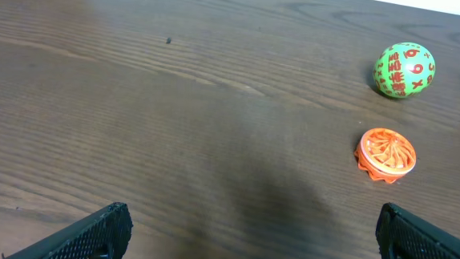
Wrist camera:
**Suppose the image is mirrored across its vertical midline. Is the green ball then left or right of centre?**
Left.

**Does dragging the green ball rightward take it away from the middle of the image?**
Yes.

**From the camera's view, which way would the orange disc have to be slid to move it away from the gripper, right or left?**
Right.

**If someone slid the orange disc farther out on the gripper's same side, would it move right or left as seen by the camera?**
Right.

